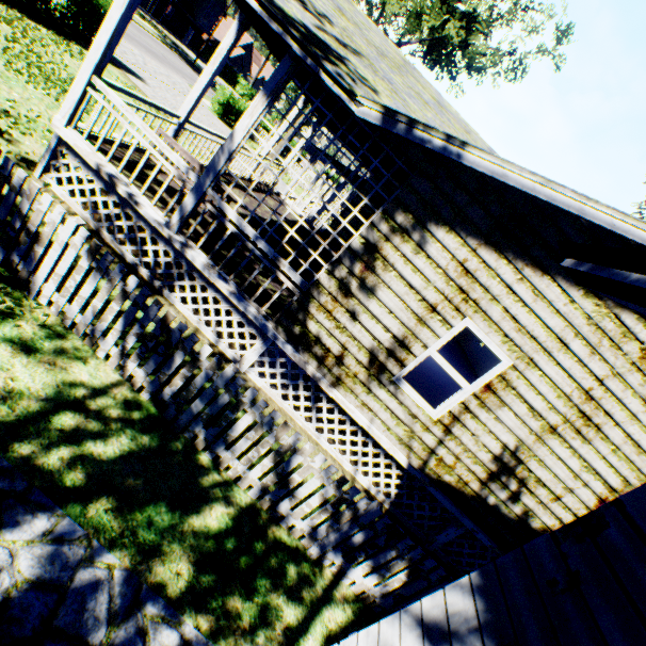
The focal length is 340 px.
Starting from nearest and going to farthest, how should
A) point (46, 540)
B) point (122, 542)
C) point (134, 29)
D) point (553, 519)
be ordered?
point (46, 540) < point (122, 542) < point (553, 519) < point (134, 29)

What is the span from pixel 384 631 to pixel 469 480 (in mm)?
3891

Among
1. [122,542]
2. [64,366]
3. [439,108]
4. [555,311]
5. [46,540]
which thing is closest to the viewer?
[46,540]

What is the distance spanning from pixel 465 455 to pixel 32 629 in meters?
5.70

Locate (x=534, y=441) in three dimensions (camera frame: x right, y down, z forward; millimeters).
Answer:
(3497, 1957, 5618)

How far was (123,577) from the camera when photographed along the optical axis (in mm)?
3165

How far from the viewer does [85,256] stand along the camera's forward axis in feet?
13.3

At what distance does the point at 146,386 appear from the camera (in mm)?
4476

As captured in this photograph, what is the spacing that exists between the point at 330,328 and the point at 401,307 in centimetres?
122

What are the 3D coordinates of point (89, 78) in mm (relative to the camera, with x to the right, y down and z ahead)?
(-3722, -3901, 5409)

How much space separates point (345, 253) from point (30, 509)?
4.61 metres

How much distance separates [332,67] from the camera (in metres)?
4.30

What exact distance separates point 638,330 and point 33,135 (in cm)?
1118

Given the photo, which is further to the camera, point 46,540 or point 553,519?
point 553,519

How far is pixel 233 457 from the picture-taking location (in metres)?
4.48

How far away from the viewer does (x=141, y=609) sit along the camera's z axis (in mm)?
3102

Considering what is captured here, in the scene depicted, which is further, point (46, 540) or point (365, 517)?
point (365, 517)

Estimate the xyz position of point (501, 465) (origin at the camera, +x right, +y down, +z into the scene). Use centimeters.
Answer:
(307, 244, 586)

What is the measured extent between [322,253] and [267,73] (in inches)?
3221

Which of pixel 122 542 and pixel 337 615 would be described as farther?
pixel 337 615

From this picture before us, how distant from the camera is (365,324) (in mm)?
5636

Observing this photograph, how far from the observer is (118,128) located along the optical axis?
33.7ft

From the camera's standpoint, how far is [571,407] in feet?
17.5
